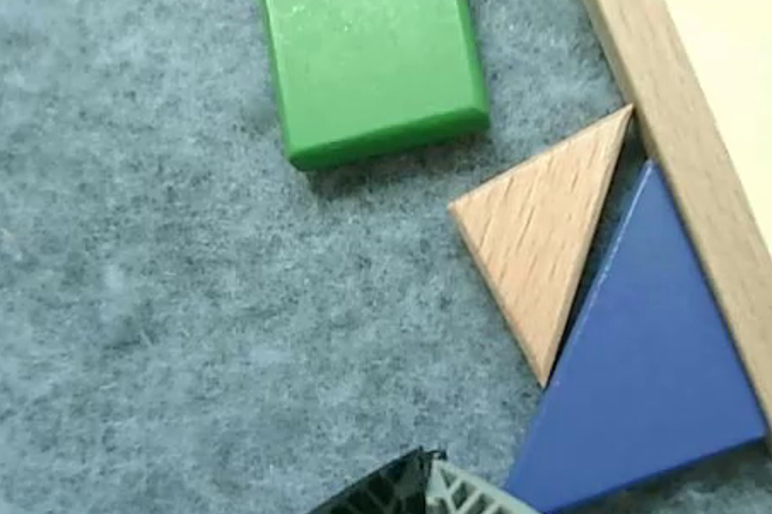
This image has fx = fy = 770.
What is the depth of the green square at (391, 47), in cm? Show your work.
True span ≈ 3.5 cm
Opposite edges: (270, 68), (476, 33)
Span in the image = √((476 − 270)² + (68 − 33)²) = 209 px
Depth = focal length × true span / span in the image = 770 × 3.5 / 209 = 12.9 cm
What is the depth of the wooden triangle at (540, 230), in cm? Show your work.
True span ≈ 2.4 cm
Opposite edges: (451, 202), (590, 246)
Span in the image = √((590 − 451)² + (246 − 202)²) = 146 px
Depth = focal length × true span / span in the image = 770 × 2.4 / 146 = 12.7 cm
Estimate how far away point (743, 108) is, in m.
0.13
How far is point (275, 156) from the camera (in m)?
0.14
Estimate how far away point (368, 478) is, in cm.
11.7
